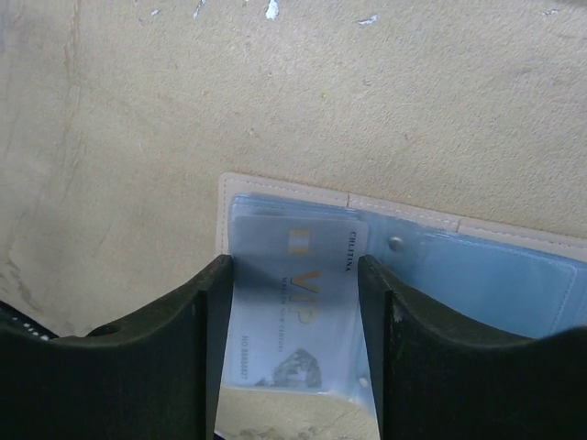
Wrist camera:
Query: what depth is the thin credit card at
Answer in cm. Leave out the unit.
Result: 15.9
